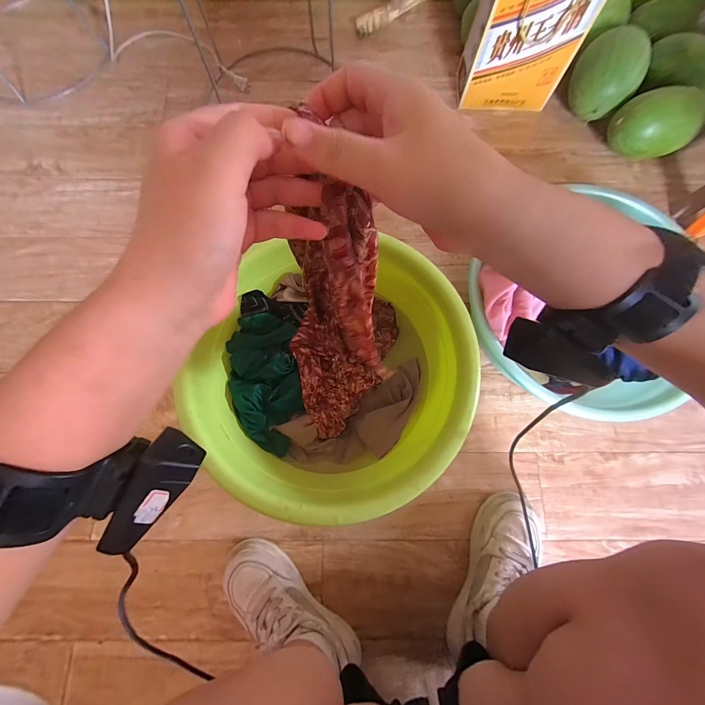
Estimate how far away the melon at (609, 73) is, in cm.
71.3
